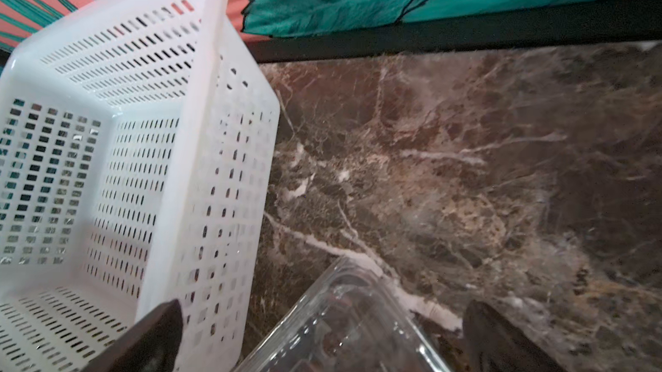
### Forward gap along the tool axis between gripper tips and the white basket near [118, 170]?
Approximately 228 millimeters.

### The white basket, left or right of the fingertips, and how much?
It's 239 millimeters to the left.

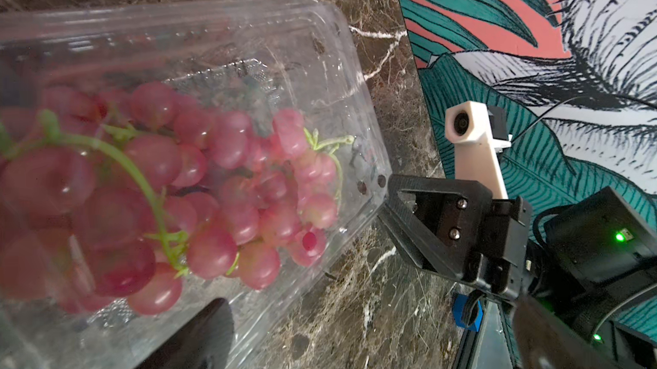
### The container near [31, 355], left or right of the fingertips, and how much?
It's 133 millimeters to the left.

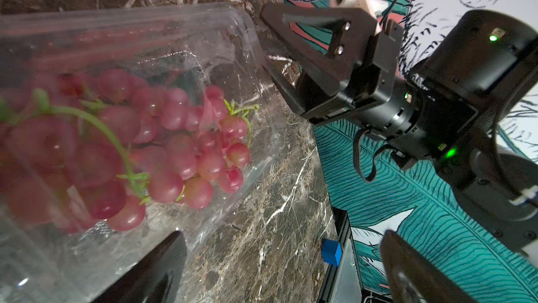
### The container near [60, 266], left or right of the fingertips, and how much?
It's 132 millimeters to the left.

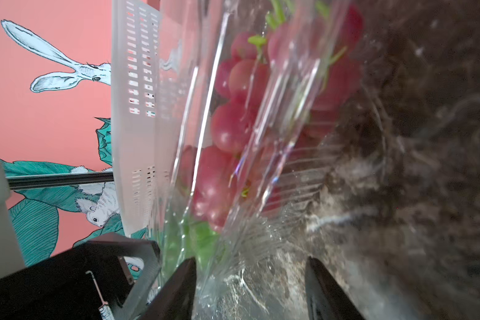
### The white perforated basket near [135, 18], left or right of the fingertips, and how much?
It's 137 millimeters to the left.

